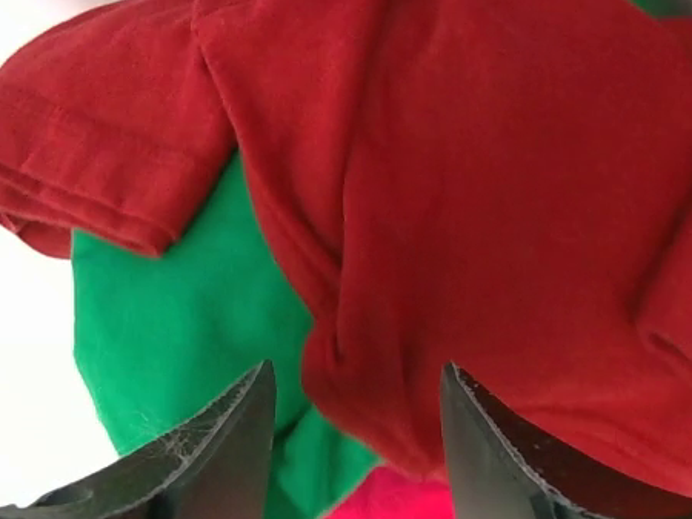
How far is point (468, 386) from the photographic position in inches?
4.87

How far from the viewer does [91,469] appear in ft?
1.602

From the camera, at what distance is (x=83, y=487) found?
77 mm

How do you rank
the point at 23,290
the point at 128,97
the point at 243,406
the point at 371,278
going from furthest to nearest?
the point at 23,290
the point at 128,97
the point at 371,278
the point at 243,406

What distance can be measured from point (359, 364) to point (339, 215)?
3.9cm

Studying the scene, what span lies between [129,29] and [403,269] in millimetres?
122

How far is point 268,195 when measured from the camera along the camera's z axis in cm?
16.1

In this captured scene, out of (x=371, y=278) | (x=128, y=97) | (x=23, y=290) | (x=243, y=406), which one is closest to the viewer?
(x=243, y=406)

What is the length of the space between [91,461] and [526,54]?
470mm

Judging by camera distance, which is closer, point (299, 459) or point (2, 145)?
point (299, 459)

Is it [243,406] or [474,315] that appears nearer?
[243,406]

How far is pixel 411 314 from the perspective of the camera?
0.156 m

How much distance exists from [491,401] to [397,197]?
0.212 ft

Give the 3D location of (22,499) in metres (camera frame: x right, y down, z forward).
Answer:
(-0.284, 0.211, 0.519)

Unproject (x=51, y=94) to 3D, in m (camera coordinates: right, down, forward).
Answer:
(-0.093, -0.052, 0.194)

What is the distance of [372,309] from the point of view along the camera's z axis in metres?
0.152

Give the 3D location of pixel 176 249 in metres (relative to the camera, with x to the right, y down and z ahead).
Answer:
(-0.049, -0.003, 0.174)

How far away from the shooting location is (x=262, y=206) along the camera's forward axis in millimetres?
163

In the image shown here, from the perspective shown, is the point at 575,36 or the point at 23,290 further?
the point at 23,290

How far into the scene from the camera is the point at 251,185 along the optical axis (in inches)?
6.48

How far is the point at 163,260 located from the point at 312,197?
49 millimetres

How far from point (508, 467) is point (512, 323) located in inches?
3.19

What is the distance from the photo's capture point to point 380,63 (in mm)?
168
